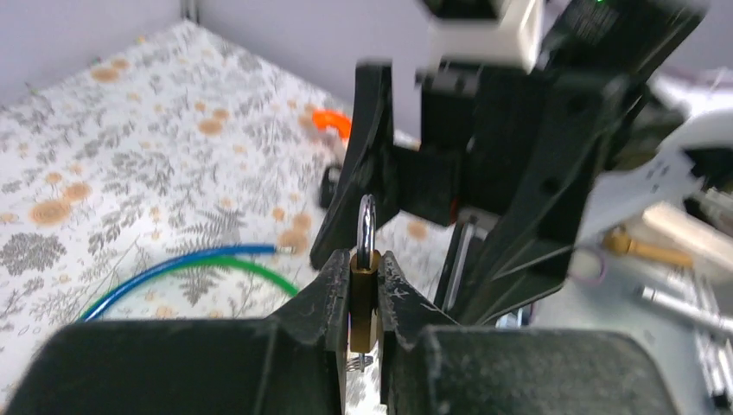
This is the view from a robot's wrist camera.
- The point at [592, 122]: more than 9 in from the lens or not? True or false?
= false
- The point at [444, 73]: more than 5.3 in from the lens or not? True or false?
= true
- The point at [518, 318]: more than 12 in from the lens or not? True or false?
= true
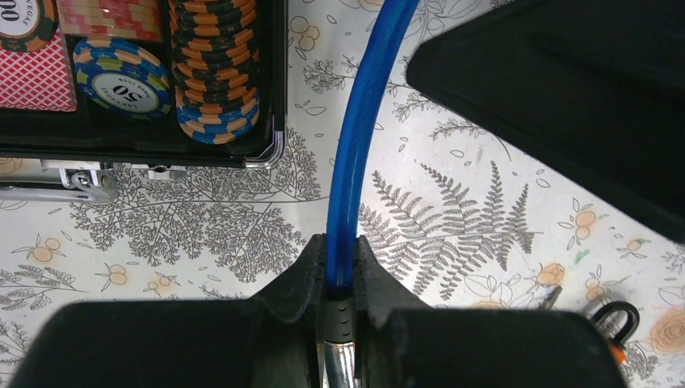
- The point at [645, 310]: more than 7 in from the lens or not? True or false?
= true
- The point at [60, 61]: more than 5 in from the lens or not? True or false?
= true
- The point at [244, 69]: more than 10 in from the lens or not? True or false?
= false
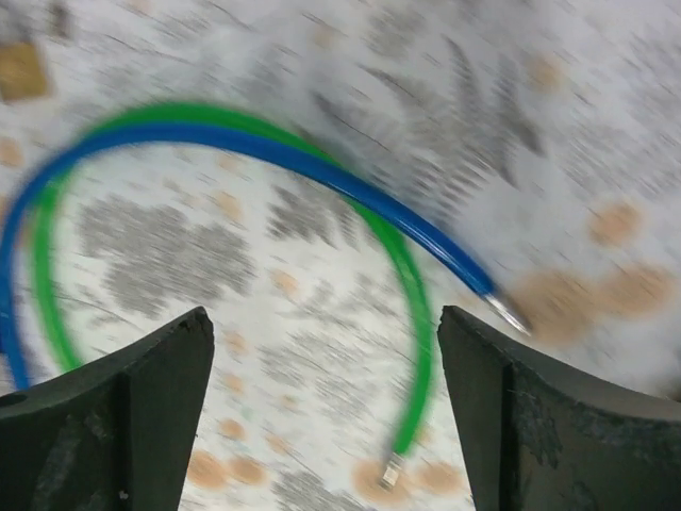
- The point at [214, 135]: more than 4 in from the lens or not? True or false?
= true
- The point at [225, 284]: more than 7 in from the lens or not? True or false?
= true
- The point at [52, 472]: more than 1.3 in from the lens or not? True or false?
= true
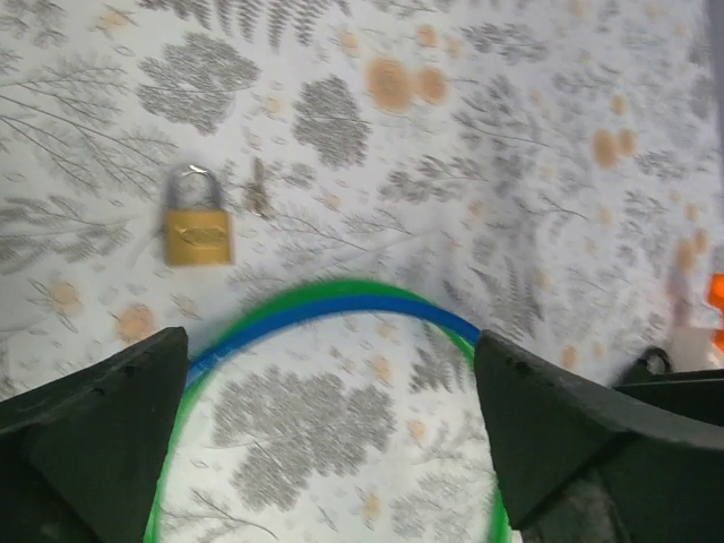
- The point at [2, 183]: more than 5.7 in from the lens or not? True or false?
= true
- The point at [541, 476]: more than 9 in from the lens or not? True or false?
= false
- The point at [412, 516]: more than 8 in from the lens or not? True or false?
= true
